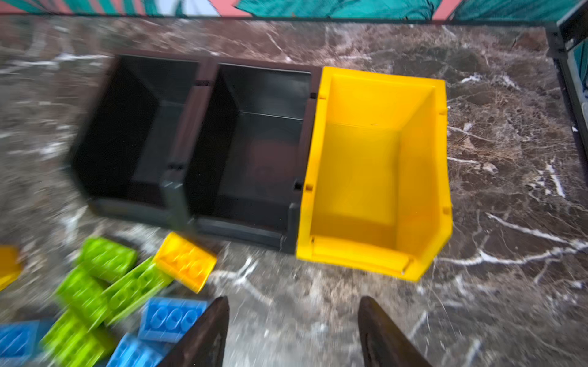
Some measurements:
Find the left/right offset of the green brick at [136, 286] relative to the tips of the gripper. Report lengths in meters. left: 0.173
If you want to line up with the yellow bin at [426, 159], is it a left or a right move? right
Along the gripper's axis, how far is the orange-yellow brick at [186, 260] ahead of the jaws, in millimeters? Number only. 112
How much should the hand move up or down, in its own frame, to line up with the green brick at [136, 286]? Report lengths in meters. down: 0.107
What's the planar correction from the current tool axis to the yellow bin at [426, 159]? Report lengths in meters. right: 0.131 and up: 0.024
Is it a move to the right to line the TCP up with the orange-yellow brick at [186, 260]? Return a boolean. False
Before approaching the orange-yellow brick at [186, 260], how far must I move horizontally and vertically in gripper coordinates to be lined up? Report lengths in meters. left: 0.116 and down: 0.082
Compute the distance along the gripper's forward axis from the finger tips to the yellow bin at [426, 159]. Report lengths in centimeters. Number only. 12.4
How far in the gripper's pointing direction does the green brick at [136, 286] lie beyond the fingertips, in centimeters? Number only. 10.0
